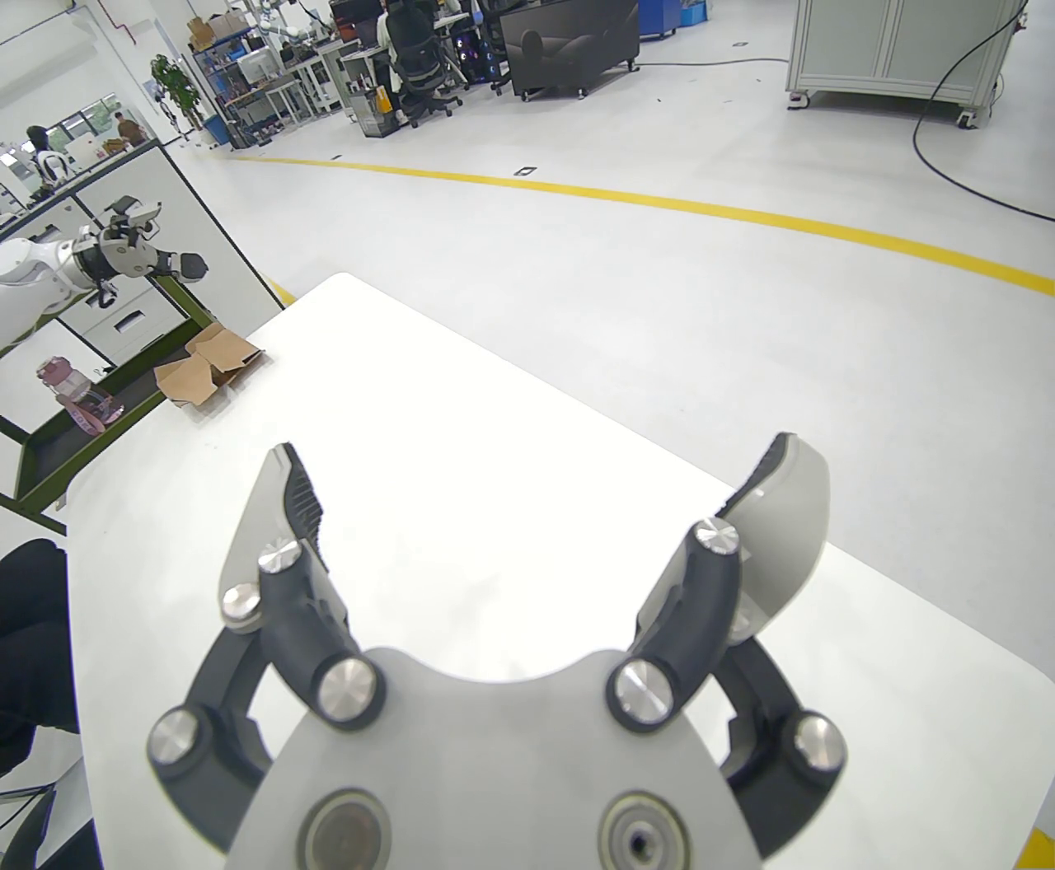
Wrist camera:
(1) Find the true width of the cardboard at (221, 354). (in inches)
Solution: 5.3 in.
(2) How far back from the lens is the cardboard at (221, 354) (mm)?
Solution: 590 mm.
